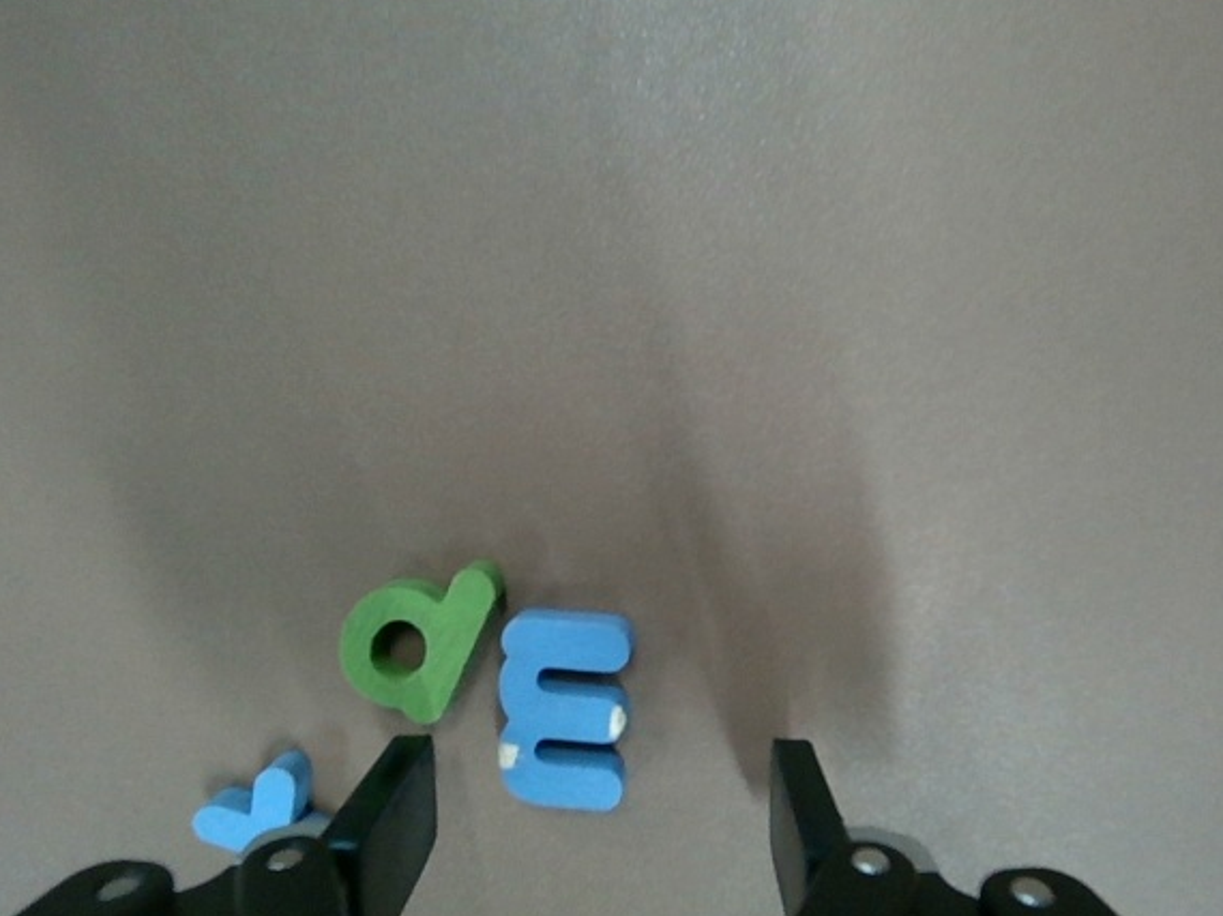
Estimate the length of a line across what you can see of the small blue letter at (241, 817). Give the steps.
True span ≈ 2.4 cm
Edge pixels: (205, 840), (309, 776)
Apparent span = sqrt((309 - 205)^2 + (840 - 776)^2) = 122 px
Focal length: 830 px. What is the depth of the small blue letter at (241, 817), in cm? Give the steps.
Distance from the camera = focal length * true span / apparent span = 830 * 2.4 / 122 = 16.3 cm
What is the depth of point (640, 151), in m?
0.152
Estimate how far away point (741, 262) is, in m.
0.153
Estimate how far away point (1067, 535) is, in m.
0.154
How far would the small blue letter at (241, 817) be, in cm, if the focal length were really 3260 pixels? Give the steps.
Distance from the camera = focal length * true span / apparent span = 3260 * 2.4 / 122 = 64.1 cm
